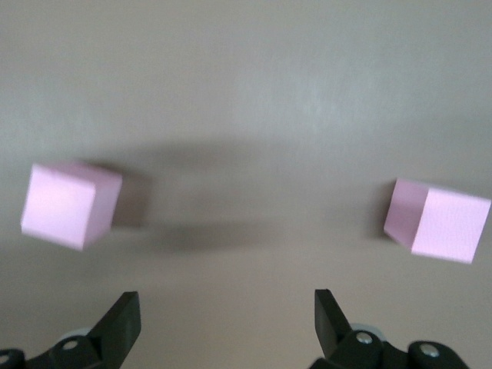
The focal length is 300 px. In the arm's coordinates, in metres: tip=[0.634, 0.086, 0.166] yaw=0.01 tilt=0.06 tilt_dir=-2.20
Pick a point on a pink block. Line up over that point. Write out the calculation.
Pink block: at (72, 196)
Where the gripper would land: (241, 214)
Gap right in the image ~ -0.151 m
Gap up in the image ~ 0.035 m
Image right, in the arm's axes = (cos(yaw), sin(yaw)) = (cos(0.01), sin(0.01)) = (1.000, 0.010)
Image up, in the arm's axes = (-sin(yaw), cos(yaw)) = (-0.010, 1.000)
Move = gap right * image right + gap up * image up = -0.151 * (1.000, 0.010) + 0.035 * (-0.010, 1.000) = (-0.151, 0.033) m
Target = tip + move = (0.634, 0.086) + (-0.151, 0.033) = (0.483, 0.119) m
Distance to move = sqrt((-0.151)**2 + 0.033**2) = 0.155 m
Lined up already (within 0.02 m)? 0.155 >= 0.02, so no
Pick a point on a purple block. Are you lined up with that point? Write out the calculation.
Purple block: at (438, 222)
Where the gripper would land: (241, 214)
Gap right in the image ~ 0.179 m
Gap up in the image ~ 0.007 m, ignoring height (the point only appears below the landing spot because of the viewpoint)
Image right, in the arm's axes = (cos(yaw), sin(yaw)) = (cos(0.01), sin(0.01)) = (1.000, 0.010)
Image up, in the arm's axes = (-sin(yaw), cos(yaw)) = (-0.010, 1.000)
Move = gap right * image right + gap up * image up = 0.179 * (1.000, 0.010) + 0.007 * (-0.010, 1.000) = (0.179, 0.009) m
Target = tip + move = (0.634, 0.086) + (0.179, 0.009) = (0.813, 0.095) m
Distance to move = sqrt(0.179**2 + 0.009**2) = 0.179 m
Lined up (within 0.02 m)? 0.179 >= 0.02, so no
